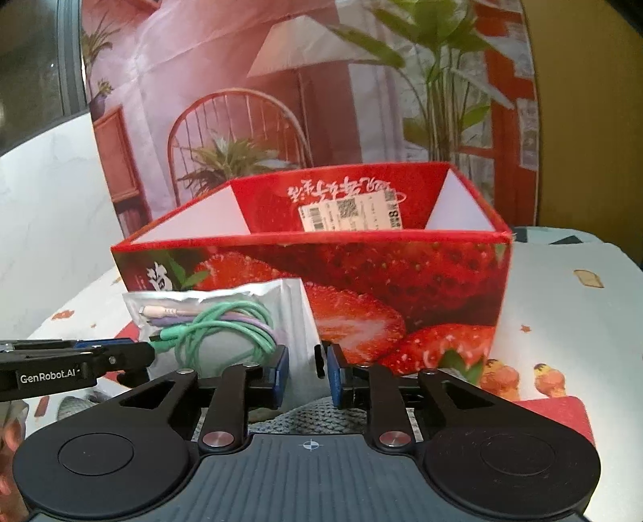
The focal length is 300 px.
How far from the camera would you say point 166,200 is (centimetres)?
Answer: About 82.5 cm
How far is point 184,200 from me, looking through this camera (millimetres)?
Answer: About 804 mm
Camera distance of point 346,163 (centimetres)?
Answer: About 62.3 cm
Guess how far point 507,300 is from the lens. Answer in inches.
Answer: About 11.1 in
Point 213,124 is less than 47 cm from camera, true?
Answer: No
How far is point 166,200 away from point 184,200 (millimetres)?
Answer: About 74 mm
